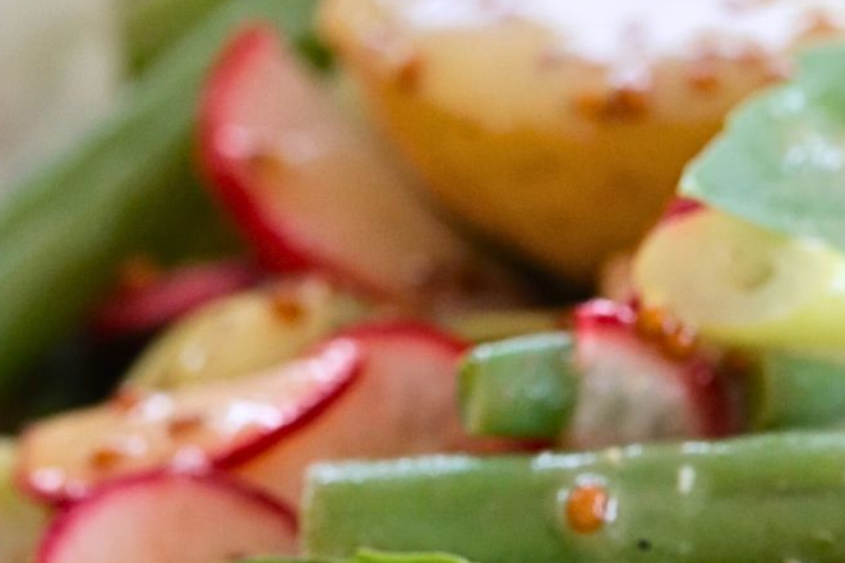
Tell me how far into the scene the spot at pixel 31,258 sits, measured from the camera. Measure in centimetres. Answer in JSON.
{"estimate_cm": 33.9}
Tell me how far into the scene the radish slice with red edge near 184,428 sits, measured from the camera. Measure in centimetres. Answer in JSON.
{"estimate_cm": 29.8}
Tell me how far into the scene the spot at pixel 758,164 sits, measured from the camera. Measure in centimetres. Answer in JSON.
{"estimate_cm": 28.0}
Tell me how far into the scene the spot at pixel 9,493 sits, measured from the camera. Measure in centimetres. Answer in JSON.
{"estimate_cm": 31.1}
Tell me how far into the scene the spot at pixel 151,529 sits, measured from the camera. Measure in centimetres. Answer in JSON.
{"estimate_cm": 29.0}
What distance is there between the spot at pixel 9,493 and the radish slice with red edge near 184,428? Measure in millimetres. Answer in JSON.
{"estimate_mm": 19}
